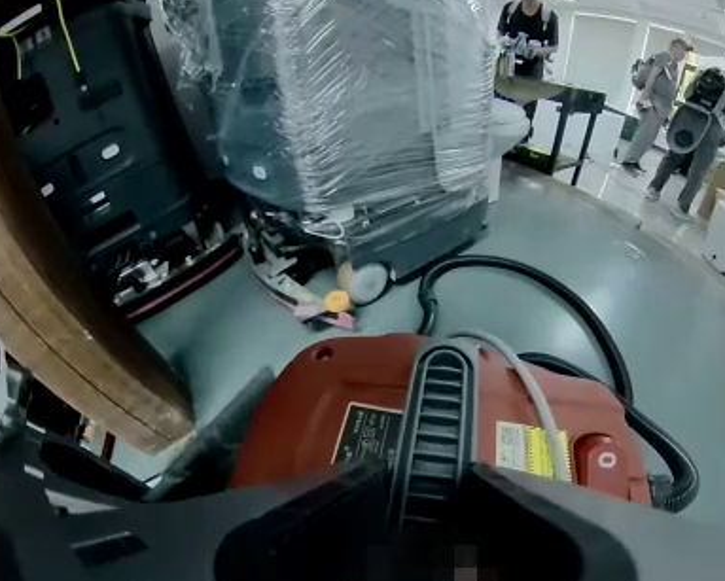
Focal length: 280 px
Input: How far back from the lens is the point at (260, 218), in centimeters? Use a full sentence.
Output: From where the picture was taken, the point at (260, 218) is about 83.0 cm away.
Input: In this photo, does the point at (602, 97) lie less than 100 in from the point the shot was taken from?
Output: Yep.
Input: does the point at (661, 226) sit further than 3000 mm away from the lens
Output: Nope.
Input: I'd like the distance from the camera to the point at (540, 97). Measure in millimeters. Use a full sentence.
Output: The distance between the lens and the point at (540, 97) is 1444 mm.
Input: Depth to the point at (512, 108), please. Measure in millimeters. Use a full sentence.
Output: The z-distance from the camera to the point at (512, 108) is 963 mm.
